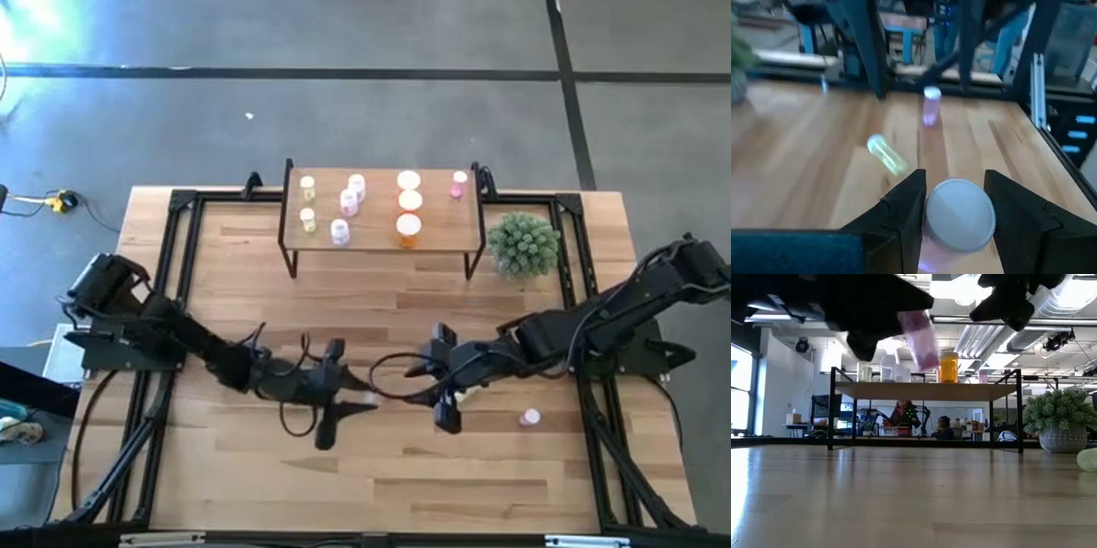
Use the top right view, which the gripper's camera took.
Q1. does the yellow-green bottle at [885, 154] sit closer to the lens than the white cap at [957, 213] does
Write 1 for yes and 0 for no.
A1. 0

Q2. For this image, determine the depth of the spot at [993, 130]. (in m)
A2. ~0.433 metres.

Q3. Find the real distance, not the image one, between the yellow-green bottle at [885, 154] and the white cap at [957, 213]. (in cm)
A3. ~25.9 centimetres.

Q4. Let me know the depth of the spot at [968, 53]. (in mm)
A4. ~141 millimetres.

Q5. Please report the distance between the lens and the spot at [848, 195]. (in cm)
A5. ~28.8 centimetres.

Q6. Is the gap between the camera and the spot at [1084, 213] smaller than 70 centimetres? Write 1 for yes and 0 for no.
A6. 1

